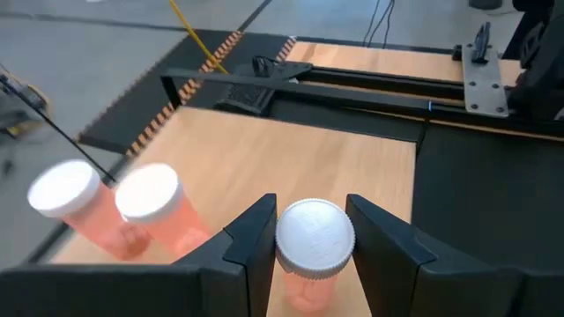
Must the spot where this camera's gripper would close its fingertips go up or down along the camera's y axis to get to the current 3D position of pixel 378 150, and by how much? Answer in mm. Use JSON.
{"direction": "up", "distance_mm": 27}

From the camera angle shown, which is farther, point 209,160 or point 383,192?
point 209,160

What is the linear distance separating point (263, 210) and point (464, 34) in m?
2.566

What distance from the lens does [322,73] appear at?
0.481 metres

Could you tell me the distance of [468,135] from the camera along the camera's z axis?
1.262 feet

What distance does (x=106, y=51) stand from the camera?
2.465m

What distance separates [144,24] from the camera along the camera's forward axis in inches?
108.12

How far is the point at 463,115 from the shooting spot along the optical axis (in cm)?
39.3

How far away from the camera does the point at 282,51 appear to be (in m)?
2.127

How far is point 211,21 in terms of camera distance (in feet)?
8.659

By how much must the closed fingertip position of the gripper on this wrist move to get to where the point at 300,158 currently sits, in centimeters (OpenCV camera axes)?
(0.2, -2.1, 9.1)

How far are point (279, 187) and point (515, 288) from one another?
0.155 meters

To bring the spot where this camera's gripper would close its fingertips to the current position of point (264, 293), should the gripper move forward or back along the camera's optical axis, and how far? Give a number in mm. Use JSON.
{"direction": "back", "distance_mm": 28}

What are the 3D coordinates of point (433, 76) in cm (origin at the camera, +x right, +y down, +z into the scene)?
(24.8, -14.2, 47.2)

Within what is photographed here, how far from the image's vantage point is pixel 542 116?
0.367 meters

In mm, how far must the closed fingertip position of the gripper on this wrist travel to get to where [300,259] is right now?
25

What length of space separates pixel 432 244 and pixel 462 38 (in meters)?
2.508

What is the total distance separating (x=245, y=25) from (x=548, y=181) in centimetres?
259.7

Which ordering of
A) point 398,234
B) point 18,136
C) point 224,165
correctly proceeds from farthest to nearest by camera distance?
1. point 18,136
2. point 224,165
3. point 398,234

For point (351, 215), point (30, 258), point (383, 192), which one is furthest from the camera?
point (30, 258)

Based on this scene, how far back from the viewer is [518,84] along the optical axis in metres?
0.381

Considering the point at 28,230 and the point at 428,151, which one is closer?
the point at 428,151

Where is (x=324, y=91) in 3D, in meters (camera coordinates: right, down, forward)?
(0.064, -0.111, 0.450)

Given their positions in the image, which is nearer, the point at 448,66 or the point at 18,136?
the point at 448,66

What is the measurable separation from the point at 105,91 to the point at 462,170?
2.360m

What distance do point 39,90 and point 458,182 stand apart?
2847 millimetres

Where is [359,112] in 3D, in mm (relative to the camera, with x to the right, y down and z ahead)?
(114, -75, 436)
